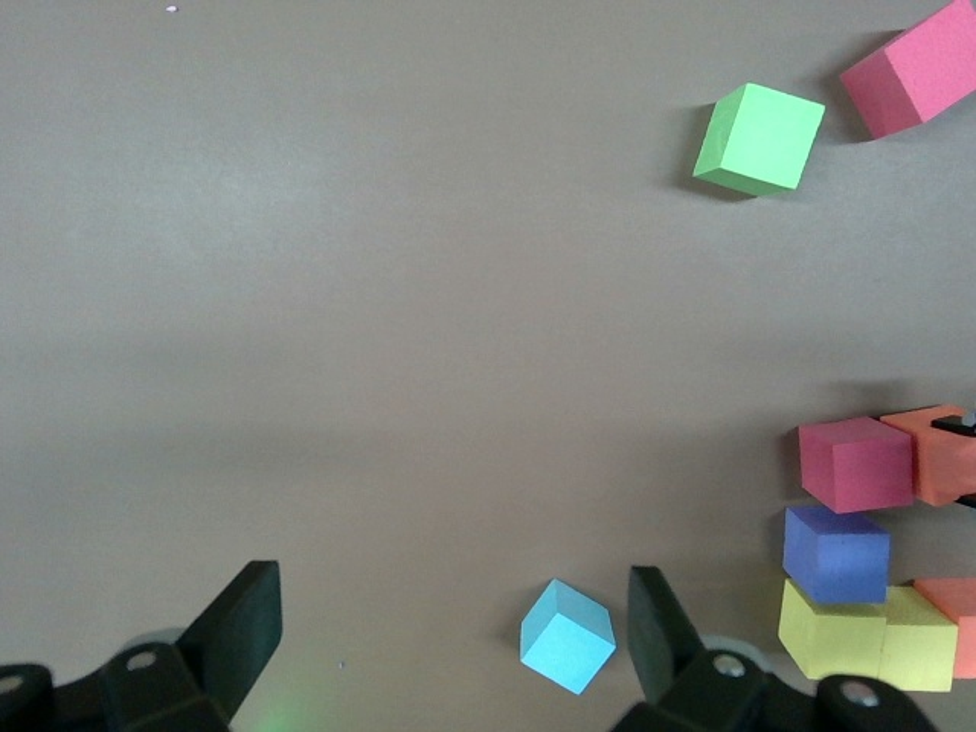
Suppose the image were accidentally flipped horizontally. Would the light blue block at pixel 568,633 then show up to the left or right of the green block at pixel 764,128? right
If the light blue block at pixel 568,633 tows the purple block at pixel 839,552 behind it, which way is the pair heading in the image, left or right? left
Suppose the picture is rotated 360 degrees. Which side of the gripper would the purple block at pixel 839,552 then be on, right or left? right
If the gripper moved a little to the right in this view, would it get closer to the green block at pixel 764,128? yes
